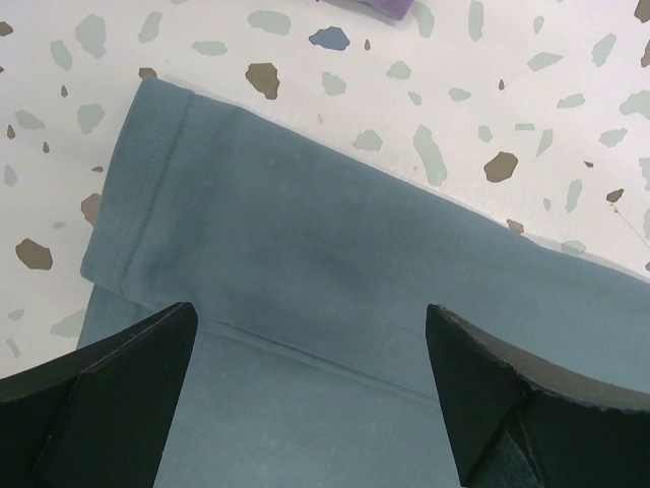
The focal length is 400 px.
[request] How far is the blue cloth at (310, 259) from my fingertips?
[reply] 63 millimetres
